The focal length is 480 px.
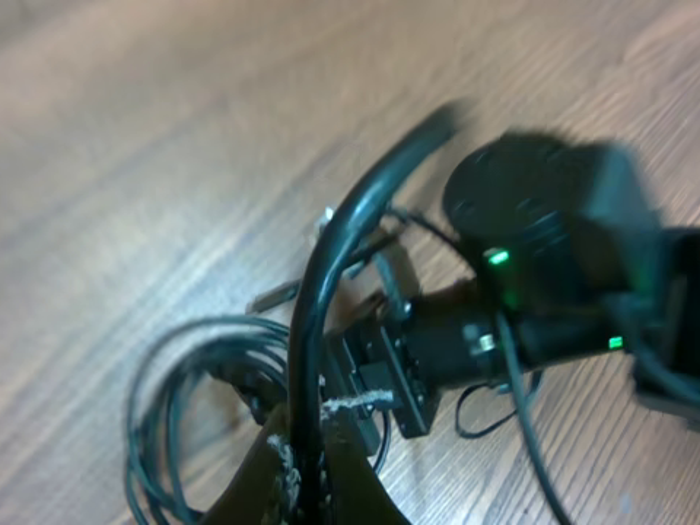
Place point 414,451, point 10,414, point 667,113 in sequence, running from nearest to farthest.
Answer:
1. point 10,414
2. point 414,451
3. point 667,113

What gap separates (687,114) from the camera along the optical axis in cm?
54.9

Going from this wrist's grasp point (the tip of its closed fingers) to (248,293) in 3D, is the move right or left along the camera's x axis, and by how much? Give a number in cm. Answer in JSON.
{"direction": "left", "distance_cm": 7.1}

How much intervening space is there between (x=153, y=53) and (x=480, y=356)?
0.372 metres

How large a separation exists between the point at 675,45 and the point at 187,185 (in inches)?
23.11

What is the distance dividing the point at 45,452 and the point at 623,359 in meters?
0.456

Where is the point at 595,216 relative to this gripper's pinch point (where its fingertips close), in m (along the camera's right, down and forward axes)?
(0.094, -0.050, 0.077)

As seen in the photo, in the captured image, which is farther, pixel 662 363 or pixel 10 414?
pixel 10 414

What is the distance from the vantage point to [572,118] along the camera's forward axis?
503 mm

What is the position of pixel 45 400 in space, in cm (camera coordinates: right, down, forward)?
(-20.5, 9.3, 30.2)

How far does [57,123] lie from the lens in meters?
0.364

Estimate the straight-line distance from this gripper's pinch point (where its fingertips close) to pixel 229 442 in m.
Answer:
0.258

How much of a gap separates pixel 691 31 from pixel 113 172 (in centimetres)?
67.6

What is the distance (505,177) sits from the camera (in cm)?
19.8

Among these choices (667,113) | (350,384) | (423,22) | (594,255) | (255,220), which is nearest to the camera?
(594,255)

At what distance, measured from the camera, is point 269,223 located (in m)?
0.383

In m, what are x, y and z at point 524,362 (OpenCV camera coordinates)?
(0.087, 0.050, 0.244)

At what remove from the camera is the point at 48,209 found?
342 mm

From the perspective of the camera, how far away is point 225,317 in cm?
35.1

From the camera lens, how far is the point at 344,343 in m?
0.239

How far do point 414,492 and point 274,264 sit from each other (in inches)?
7.81

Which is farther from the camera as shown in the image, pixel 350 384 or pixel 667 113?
pixel 667 113

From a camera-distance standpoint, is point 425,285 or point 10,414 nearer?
point 10,414

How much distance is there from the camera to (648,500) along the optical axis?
389 mm

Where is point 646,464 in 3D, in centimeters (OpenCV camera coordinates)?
(23.9, 16.4, 39.8)

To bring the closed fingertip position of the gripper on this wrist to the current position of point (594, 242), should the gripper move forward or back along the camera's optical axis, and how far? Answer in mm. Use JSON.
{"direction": "forward", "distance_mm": 86}

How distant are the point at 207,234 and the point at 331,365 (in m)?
0.180
